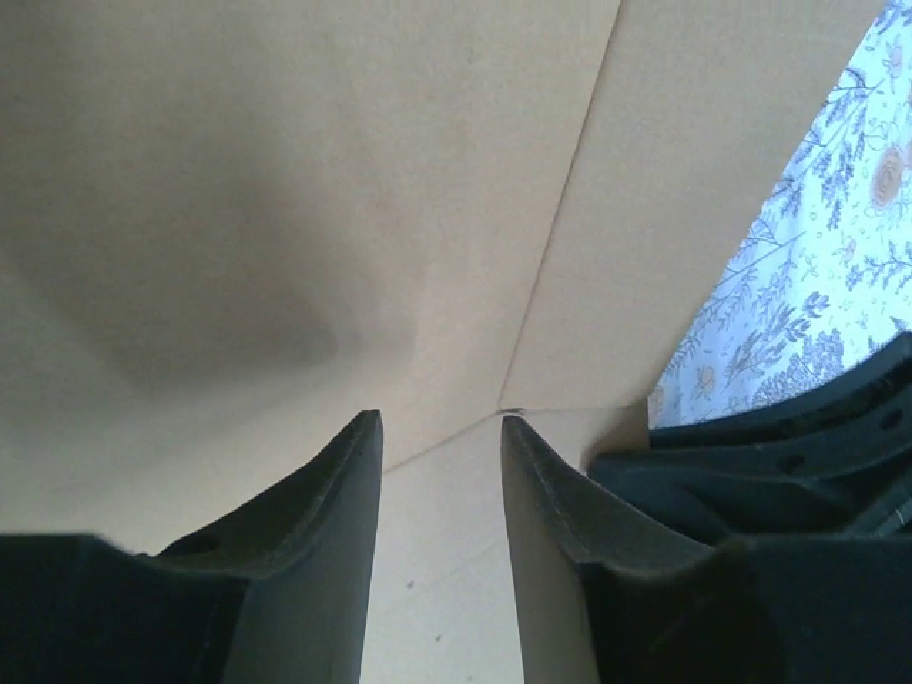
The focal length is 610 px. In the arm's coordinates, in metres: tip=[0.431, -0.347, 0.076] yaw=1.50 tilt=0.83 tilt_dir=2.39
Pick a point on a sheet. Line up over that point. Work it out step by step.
Sheet: pixel (830, 284)
Going straight down, the gripper lands at: (353, 374)
Error right in the picture: about 0.328 m
Error up in the picture: about 0.000 m
Picture right, in the arm's axes = (cos(yaw), sin(yaw)) = (cos(1.50), sin(1.50)) = (0.071, 0.997)
Picture up, in the arm's axes = (-sin(yaw), cos(yaw)) = (-0.997, 0.071)
Move = error right * picture right + error up * picture up = 0.328 * (0.071, 0.997) + 0.000 * (-0.997, 0.071) = (0.023, 0.327) m
Goal = tip + move = (0.431, -0.347) + (0.023, 0.327) = (0.454, -0.020) m
Length of the move = sqrt(0.023^2 + 0.327^2) = 0.328 m
Lined up to begin with (within 0.02 m)? 0.328 >= 0.02, so no
